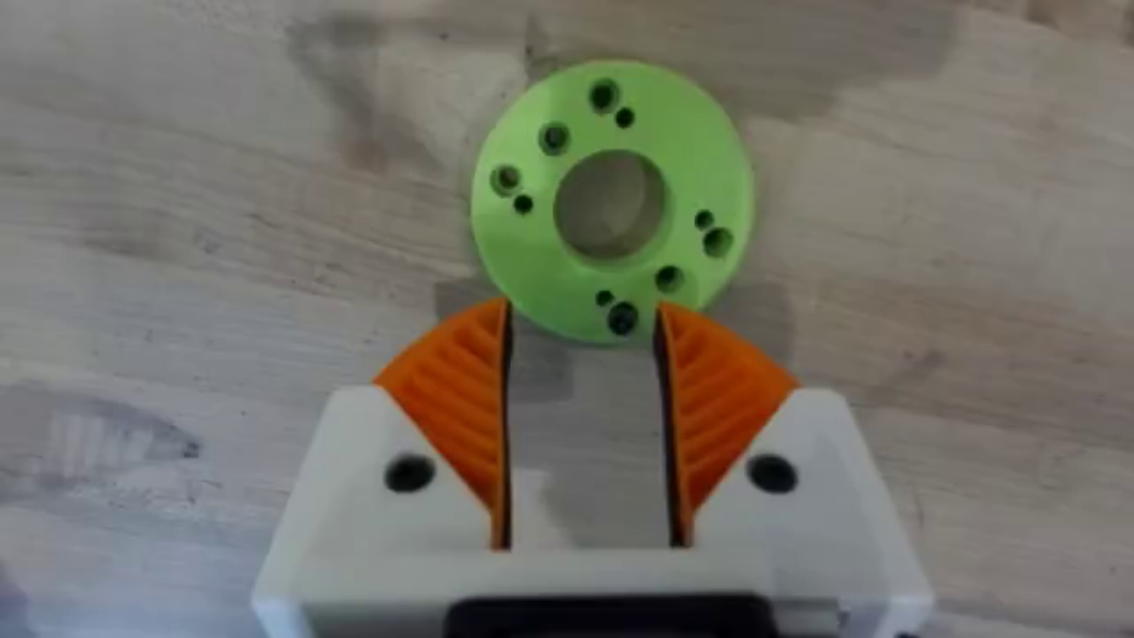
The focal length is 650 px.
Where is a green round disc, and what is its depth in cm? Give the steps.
Pixel: (605, 107)
Endpoints: (486, 264), (738, 134)
Apparent span = √((738 - 486)² + (264 - 134)²) = 284 px
Actual span ≈ 8.8 cm
Distance = focal length × actual span / apparent span = 650 × 8.8 / 284 = 20.1 cm
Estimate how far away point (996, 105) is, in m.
0.216
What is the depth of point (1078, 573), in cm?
27.6
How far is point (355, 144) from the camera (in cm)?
21.0
